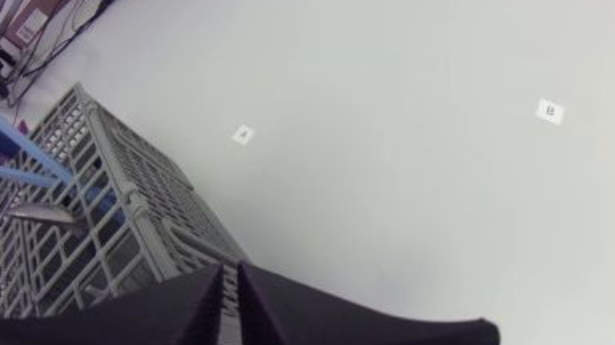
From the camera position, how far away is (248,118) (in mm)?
303

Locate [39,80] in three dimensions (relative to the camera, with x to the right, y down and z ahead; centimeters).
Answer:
(-64.8, -23.5, 69.5)

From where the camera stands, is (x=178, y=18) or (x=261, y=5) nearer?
(x=261, y=5)

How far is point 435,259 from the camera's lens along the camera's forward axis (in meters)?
0.190

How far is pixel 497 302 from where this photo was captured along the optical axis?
0.165 m

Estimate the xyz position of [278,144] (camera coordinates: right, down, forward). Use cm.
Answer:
(-2.2, -2.1, 27.5)

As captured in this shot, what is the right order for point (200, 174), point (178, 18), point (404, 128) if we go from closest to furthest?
point (404, 128)
point (200, 174)
point (178, 18)

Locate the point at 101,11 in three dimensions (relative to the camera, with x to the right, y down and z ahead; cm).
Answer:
(-46.7, -38.7, 69.4)

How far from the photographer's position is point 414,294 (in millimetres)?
186

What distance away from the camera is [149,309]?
5.6 cm

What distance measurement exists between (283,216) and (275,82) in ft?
0.419

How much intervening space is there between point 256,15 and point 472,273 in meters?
0.336

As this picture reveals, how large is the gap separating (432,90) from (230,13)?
27.7 centimetres

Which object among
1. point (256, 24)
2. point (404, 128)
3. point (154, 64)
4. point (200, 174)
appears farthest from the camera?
point (154, 64)

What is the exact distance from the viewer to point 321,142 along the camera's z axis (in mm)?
260

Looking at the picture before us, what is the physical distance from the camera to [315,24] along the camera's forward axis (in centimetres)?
32.8

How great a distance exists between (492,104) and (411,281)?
0.126 metres

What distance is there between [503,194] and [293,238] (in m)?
0.135

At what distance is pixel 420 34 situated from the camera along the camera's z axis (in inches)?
10.60

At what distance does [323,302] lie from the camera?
0.216ft

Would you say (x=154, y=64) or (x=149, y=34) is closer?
(x=154, y=64)

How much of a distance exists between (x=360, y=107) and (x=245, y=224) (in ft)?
0.386

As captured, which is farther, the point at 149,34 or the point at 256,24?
the point at 149,34
